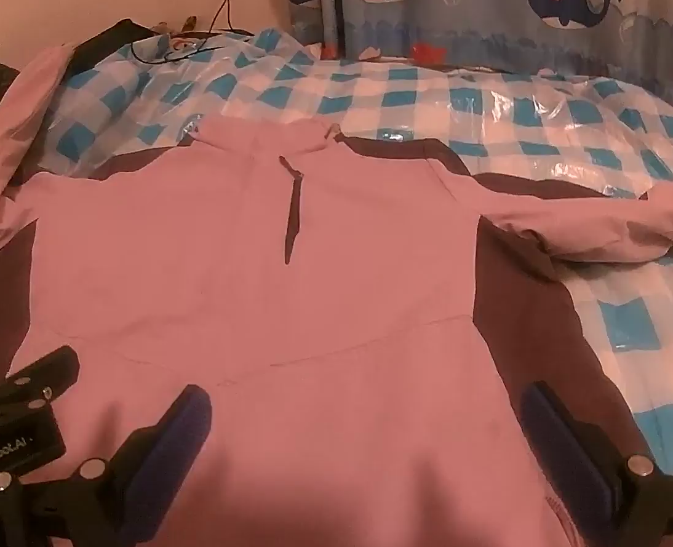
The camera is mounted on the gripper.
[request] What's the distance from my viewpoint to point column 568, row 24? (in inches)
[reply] Point column 568, row 24 sits about 26.2in away.
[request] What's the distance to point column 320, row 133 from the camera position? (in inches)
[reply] About 18.9in from the camera.
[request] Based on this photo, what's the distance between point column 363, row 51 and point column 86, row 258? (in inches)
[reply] Roughly 31.1in.
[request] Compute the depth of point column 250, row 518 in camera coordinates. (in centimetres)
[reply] Its depth is about 16.8cm.
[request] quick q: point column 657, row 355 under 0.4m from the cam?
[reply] yes
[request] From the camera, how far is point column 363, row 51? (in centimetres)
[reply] It's about 81.7cm away.
